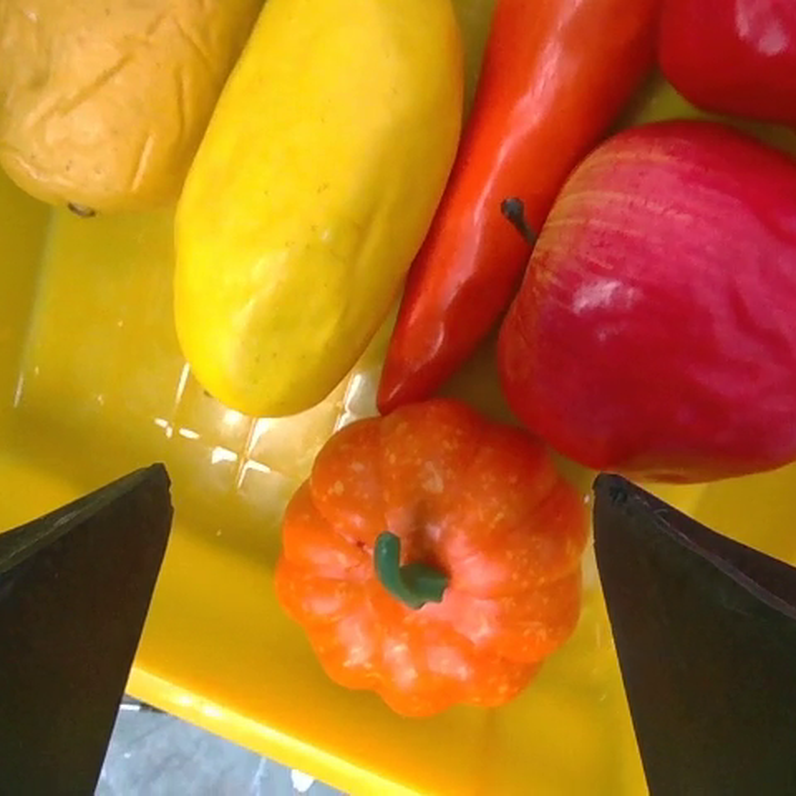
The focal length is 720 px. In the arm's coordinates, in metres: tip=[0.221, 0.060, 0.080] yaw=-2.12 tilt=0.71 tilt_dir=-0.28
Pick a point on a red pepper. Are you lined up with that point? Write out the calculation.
Red pepper: pixel (569, 57)
Where the gripper would land, going straight down: (400, 458)
Gap right in the picture ≈ 0.035 m
Gap up in the picture ≈ 0.090 m
Picture right, in the arm's axes = (cos(yaw), sin(yaw)) = (cos(-2.12), sin(-2.12)) = (-0.522, -0.853)
Picture up, in the arm's axes = (-sin(yaw), cos(yaw)) = (0.853, -0.522)
Move = gap right · picture right + gap up · picture up = 0.035 · (-0.522, -0.853) + 0.090 · (0.853, -0.522) = (0.058, -0.077) m
New position = tip + move = (0.221, 0.060) + (0.058, -0.077) = (0.279, -0.017) m
Distance to move = √(0.058² + (-0.077)²) = 0.096 m
Lined up (within 0.02 m)? 0.096 ≥ 0.02, so no
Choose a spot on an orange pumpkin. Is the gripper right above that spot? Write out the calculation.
Orange pumpkin: pixel (428, 572)
Where the gripper would land, going straight down: (400, 458)
Gap right in the picture ≈ 0.009 m
Gap up in the picture ≈ -0.024 m
Picture right, in the arm's axes = (cos(yaw), sin(yaw)) = (cos(-2.12), sin(-2.12)) = (-0.522, -0.853)
Picture up, in the arm's axes = (-sin(yaw), cos(yaw)) = (0.853, -0.522)
Move = gap right · picture right + gap up · picture up = 0.009 · (-0.522, -0.853) + (-0.024) · (0.853, -0.522) = (-0.025, 0.005) m
New position = tip + move = (0.221, 0.060) + (-0.025, 0.005) = (0.196, 0.065) m
Distance to move = √((-0.025)² + 0.005²) = 0.025 m
Lined up (within 0.02 m)? 0.025 ≥ 0.02, so no
